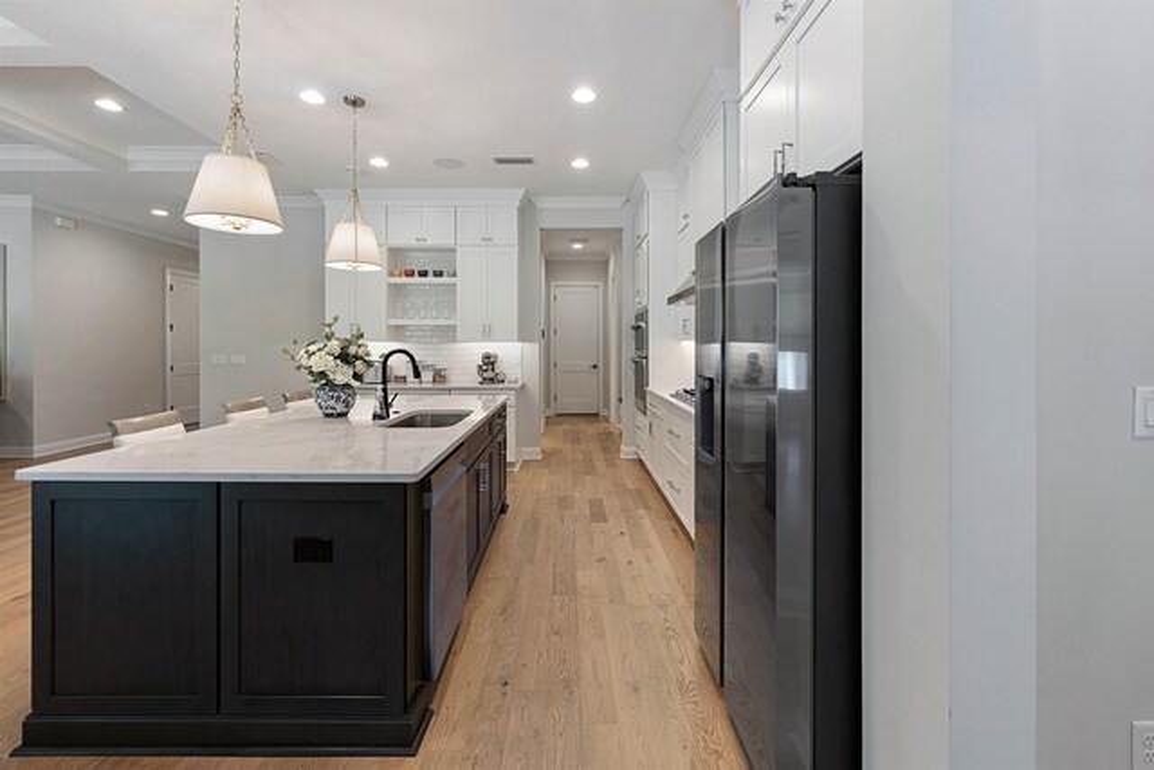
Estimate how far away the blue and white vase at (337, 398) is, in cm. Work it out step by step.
Edges: (313, 397), (357, 397)
True size ~ 22.3 cm
Size in the image = 357 - 313 = 44 px
Focal length ~ 560 px
Distance from the camera = focal length * true size / size in the image = 560 * 22.3 / 44 = 283.8 cm
